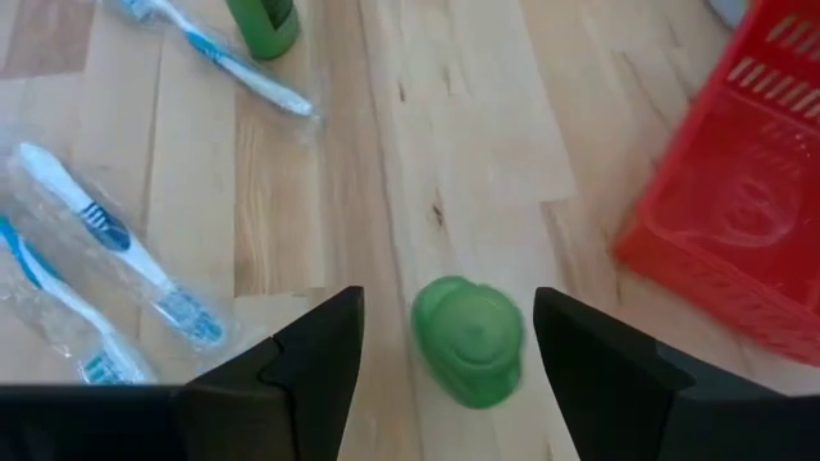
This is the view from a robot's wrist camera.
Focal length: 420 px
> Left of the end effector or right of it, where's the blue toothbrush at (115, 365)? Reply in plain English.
I'm going with left.
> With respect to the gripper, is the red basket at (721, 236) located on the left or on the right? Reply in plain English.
Pretty sure it's right.
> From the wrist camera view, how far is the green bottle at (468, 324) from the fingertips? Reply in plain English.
About 16 mm straight-line.
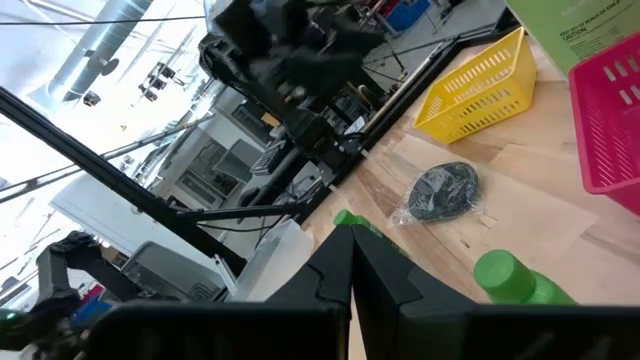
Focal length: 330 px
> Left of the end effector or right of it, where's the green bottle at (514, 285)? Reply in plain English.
I'm going with right.
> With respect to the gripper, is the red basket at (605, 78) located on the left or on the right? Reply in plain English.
Pretty sure it's right.
